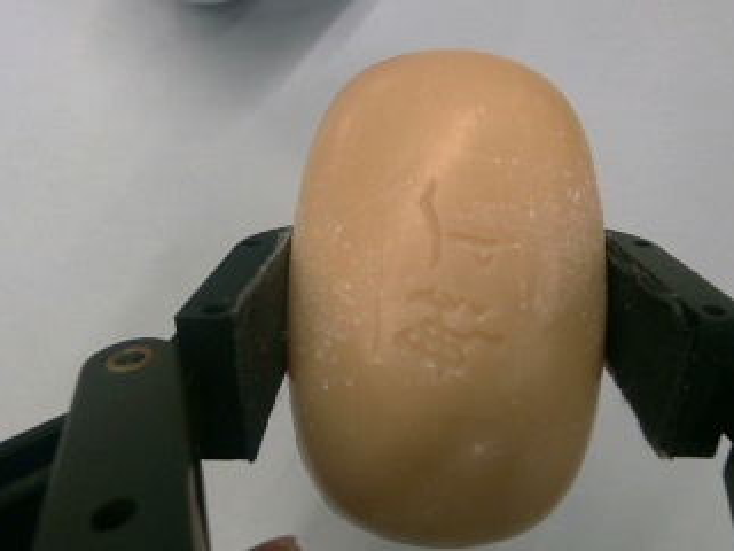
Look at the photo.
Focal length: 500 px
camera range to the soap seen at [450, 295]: 8 cm
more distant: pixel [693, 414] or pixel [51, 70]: Pixel [51, 70]
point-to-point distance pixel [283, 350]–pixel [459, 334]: 4 cm
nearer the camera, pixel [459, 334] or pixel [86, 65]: Pixel [459, 334]
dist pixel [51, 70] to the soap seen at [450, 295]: 22 cm
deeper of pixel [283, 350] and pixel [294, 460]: Pixel [294, 460]
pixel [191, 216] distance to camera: 20 cm
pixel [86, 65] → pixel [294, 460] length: 18 cm
